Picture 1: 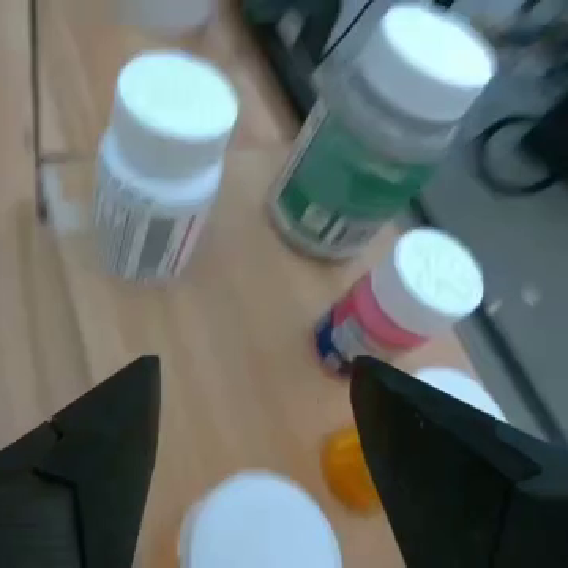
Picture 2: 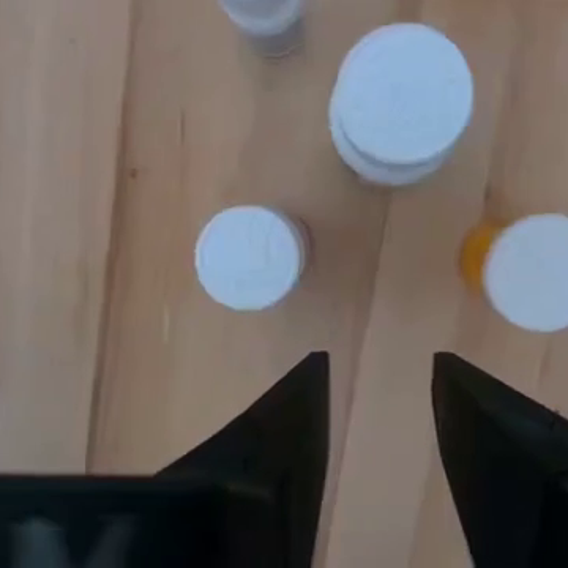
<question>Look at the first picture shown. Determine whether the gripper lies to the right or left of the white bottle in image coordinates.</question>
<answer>Right.</answer>
